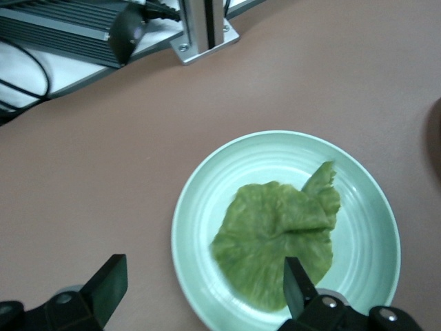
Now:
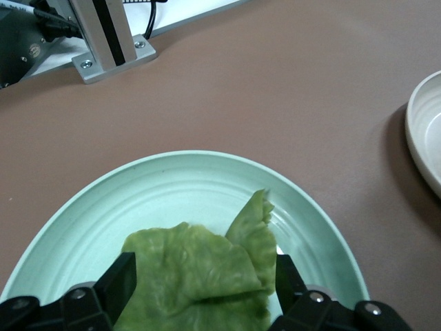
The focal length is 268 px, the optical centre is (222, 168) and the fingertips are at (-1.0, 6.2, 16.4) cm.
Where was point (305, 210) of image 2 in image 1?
[358, 176]
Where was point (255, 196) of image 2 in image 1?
[324, 166]
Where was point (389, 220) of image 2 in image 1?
[420, 186]
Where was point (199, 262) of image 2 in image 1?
[290, 208]
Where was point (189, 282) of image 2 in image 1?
[284, 219]
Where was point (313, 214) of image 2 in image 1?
[364, 179]
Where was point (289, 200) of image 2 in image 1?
[346, 168]
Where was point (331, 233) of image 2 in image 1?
[377, 193]
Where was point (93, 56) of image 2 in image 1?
[189, 40]
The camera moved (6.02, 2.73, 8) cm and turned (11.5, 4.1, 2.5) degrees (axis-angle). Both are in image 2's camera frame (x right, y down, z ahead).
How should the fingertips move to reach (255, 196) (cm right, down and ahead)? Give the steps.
In image 1: (324, 166)
Lens distortion: small
With the camera's turn undone = (324, 166) rotated by (-11.5, -4.1, -2.5) degrees = (305, 216)
Parallax in x = 305 - 255 = 50 px
Pixels from centre = 305 - 222 = 83 px
Depth = (focal length * move right - pixels from centre * move ahead) / parallax = (268 * 6.02 - 83 * 8) / 50 = (1613.36 - 664) / 50 = 949.36 / 50 = 19.0 cm
Right of the camera = (x - centre x) * depth / focal length = (255 - 222) * 19.0 / 268 = 2.3 cm
Down from the camera = (y - centre y) * depth / focal length = (196 - 168) * 19.0 / 268 = 2.0 cm
From the fingertips = (right, down, depth) - fingertips = (2.3, 2.0, 19.0) - (-1.0, 6.2, 16.4) = (3.3, -4.2, 2.6) cm
Between the fingers? no
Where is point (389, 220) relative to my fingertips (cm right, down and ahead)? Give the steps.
In image 1: (420, 186)
Lens distortion: small
With the camera's turn undone = (420, 186) rotated by (-11.5, -4.1, -2.5) degrees = (399, 231)
Parallax in y = 231 - 220 = 11 px
Pixels from centre = 231 - 168 = 63 px
Depth = (focal length * move down - pixels from centre * move ahead) / parallax = (268 * 2.73 - 63 * 8) / 11 = (731.64 - 504) / 11 = 227.64 / 11 = 20.7 cm
Right of the camera: about 13.1 cm
Down from the camera: about 4.0 cm
From the fingertips = (right, down, depth) - fingertips = (13.1, 4.0, 20.7) - (-1.0, 6.2, 16.4) = (14.1, -2.2, 4.3) cm
Between the fingers? no
